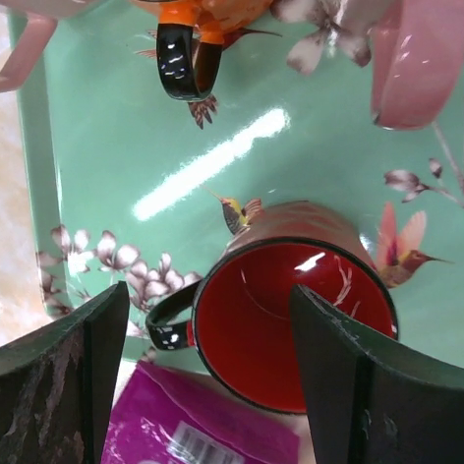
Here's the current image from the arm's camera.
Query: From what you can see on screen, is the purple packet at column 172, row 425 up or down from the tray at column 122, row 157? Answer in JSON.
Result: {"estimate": "down"}
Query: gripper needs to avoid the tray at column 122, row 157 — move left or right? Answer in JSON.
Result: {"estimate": "right"}
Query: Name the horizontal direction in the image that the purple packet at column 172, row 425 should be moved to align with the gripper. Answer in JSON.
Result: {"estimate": "right"}
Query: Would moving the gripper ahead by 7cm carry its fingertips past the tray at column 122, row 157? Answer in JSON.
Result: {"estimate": false}
